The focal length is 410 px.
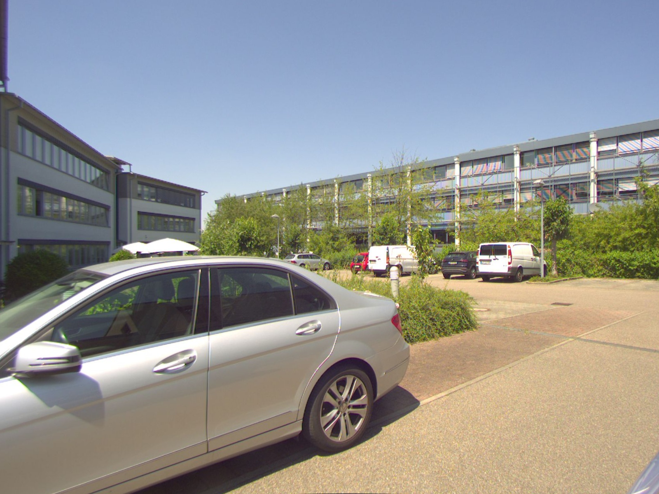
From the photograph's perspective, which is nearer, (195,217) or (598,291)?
(598,291)

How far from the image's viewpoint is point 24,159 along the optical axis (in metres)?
23.5

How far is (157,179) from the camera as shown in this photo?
4860cm

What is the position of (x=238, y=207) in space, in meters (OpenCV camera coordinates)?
(-10.55, -4.45, 48.26)

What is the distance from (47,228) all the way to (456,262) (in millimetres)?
24823

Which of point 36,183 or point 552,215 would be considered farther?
point 36,183

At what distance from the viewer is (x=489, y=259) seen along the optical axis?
19289mm

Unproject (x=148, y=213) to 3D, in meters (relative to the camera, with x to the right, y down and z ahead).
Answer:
(-20.36, -3.63, 47.26)

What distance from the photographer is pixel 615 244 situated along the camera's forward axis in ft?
67.2

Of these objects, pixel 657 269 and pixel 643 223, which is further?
pixel 643 223

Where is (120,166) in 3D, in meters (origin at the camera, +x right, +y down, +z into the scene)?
(-21.98, -8.21, 44.29)

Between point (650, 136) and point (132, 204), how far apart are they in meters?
46.9

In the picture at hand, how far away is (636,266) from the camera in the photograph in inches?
748

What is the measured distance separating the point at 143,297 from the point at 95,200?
3682 cm

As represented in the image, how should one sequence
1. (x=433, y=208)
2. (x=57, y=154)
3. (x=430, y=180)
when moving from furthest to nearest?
(x=430, y=180) → (x=433, y=208) → (x=57, y=154)

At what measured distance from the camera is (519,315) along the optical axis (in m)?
9.14

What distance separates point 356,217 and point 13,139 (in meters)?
30.2

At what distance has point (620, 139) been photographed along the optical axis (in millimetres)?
29226

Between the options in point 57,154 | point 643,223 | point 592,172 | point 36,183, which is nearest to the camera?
point 643,223

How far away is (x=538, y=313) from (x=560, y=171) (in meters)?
27.8

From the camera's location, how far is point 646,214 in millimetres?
20246

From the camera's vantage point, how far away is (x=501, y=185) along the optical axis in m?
36.1

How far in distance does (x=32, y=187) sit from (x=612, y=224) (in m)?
32.3
